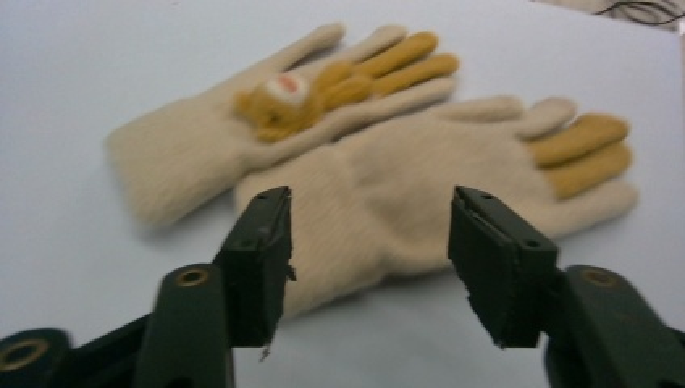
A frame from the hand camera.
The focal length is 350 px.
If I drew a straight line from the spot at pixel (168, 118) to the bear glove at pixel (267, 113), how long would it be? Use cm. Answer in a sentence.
As the crow flies, the spot at pixel (168, 118) to the bear glove at pixel (267, 113) is 5.3 cm.
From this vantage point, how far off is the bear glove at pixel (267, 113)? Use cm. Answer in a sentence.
In camera coordinates, the bear glove at pixel (267, 113) has a depth of 17.5 cm.
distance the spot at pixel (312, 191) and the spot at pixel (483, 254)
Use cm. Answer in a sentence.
The distance of the spot at pixel (312, 191) from the spot at pixel (483, 254) is about 8.6 cm.
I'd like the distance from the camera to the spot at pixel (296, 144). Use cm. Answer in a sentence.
Judging by eye, the spot at pixel (296, 144) is 17.2 cm from the camera.
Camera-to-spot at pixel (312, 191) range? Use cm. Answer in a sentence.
The distance between the lens and the spot at pixel (312, 191) is 15.2 cm.
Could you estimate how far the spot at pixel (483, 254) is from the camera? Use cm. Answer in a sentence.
The camera sees the spot at pixel (483, 254) at a depth of 8.0 cm.
